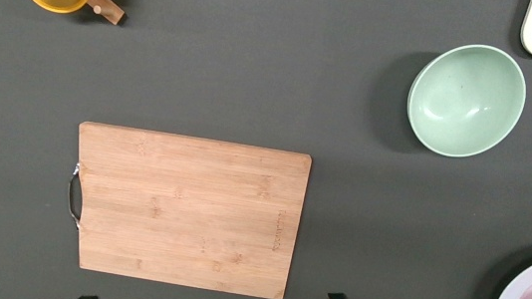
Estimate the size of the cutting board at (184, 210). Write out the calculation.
Physical size ≈ 32.5 cm
Edge pixels: (81, 195), (297, 227)
Apparent size = sqrt((297 - 81)^2 + (227 - 195)^2) = 218 px
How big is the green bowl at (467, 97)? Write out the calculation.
Physical size ≈ 12.8 cm
Edge pixels: (429, 63), (503, 137)
Apparent size = sqrt((503 - 429)^2 + (137 - 63)^2) = 105 px
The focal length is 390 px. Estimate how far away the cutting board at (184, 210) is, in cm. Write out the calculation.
Depth = focal length * physical size / apparent size = 390 * 32.5 / 218 = 58.1 cm
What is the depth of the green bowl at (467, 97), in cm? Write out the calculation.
Depth = focal length * physical size / apparent size = 390 * 12.8 / 105 = 47.5 cm
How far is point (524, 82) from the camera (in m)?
0.451
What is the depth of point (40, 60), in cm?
52.9
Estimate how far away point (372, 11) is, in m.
0.485
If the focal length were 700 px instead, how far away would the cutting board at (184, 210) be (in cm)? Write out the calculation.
Depth = focal length * physical size / apparent size = 700 * 32.5 / 218 = 104.4 cm
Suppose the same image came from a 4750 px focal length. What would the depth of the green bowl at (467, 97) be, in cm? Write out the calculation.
Depth = focal length * physical size / apparent size = 4750 * 12.8 / 105 = 579.0 cm
